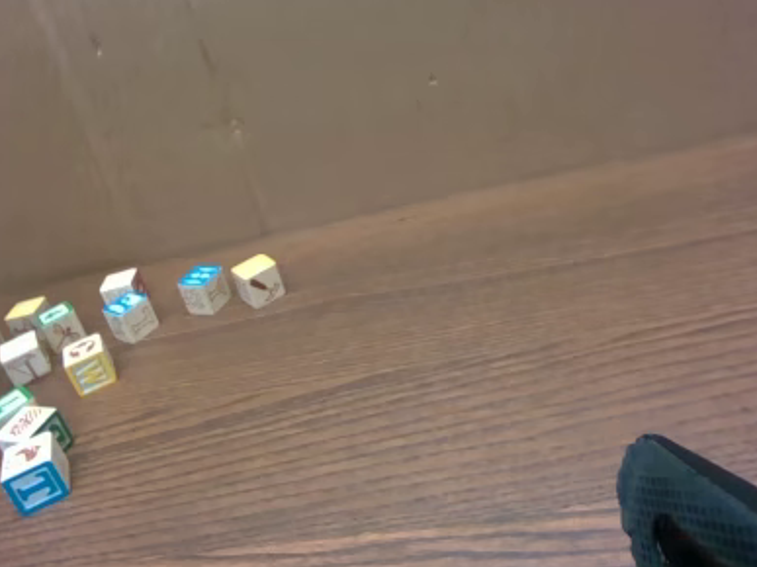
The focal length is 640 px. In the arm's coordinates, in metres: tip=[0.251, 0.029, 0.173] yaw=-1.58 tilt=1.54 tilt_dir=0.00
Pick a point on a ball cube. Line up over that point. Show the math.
Ball cube: pixel (202, 284)
Where the gripper would land: below the picture
Offset right in the picture ≈ -0.148 m
Offset up in the picture ≈ 0.384 m
Picture right, in the arm's axes = (cos(yaw), sin(yaw)) = (cos(-1.58), sin(-1.58)) = (-0.009, -1.000)
Picture up, in the arm's axes = (-sin(yaw), cos(yaw)) = (1.000, -0.009)
Move = offset right × picture right + offset up × picture up = -0.148 × (-0.009, -1.000) + 0.384 × (1.000, -0.009) = (0.385, 0.145) m
Goal = tip + move = (0.251, 0.029) + (0.385, 0.145) = (0.636, 0.174) m
Length of the move = √(0.385² + 0.145²) = 0.411 m
Lined up before moving (within 0.02 m)? 0.411 ≥ 0.02, so no
